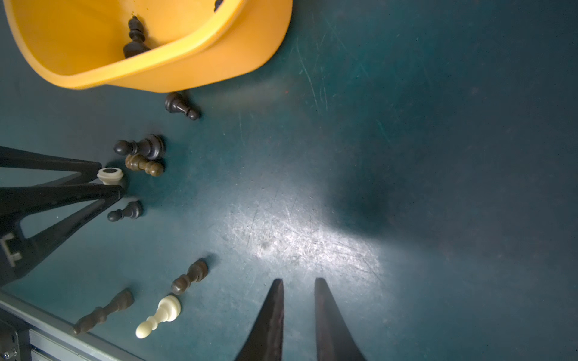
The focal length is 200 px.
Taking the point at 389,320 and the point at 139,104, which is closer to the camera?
the point at 389,320

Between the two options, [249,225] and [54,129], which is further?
[54,129]

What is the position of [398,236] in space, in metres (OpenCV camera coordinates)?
(0.072, 0.037, 0.137)

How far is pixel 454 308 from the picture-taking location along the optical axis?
5.20 inches

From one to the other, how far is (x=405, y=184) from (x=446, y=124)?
40mm

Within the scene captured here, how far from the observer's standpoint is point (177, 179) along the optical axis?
0.183m

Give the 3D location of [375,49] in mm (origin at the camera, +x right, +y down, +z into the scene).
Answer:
(53, -77, 129)

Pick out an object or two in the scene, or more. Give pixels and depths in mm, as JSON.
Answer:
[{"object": "box", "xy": [219, 47], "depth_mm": 97}, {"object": "cream pawn", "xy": [159, 316], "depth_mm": 184}]

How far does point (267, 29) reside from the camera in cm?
11.0

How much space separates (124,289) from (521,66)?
36.5 centimetres

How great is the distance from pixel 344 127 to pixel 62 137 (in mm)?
297

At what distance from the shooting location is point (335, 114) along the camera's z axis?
0.140 m

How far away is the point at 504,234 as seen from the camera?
0.121 meters

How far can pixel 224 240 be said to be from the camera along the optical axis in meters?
0.176

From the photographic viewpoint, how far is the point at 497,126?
0.382ft

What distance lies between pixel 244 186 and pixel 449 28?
0.538 ft

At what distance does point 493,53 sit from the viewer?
114mm

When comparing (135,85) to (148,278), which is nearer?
(135,85)
